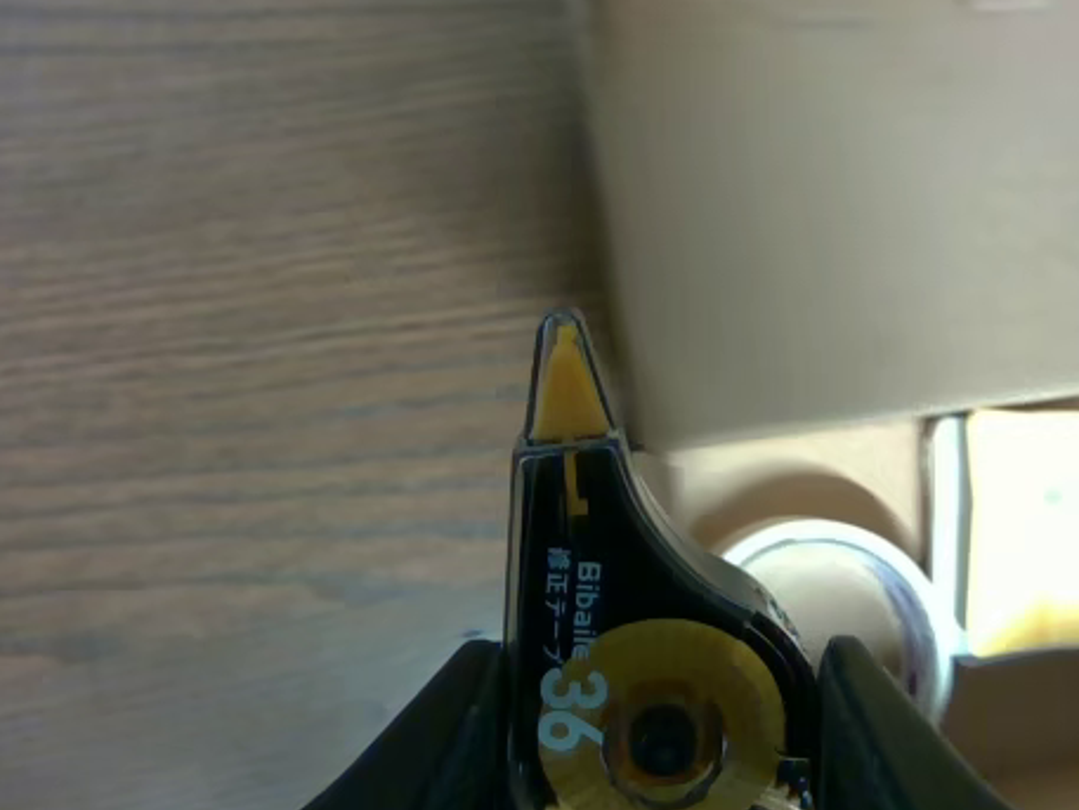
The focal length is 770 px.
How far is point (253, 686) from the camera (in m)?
0.25
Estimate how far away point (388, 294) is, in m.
0.26
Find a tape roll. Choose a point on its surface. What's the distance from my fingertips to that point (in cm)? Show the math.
Where the fingertips would meet: pixel (644, 683), depth ≈ 9.5 cm
Tape roll: pixel (836, 579), depth ≈ 25.8 cm
Forward = object depth − fingertip depth = 25.8 − 9.5 = 16.3 cm
Right of the fingertips ≈ 6.3 cm
Down from the fingertips ≈ 2.3 cm
Total distance = √(forward² + right² + down²) = √(16.3² + 6.3² + 2.3²) = 17.6 cm
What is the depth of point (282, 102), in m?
0.26
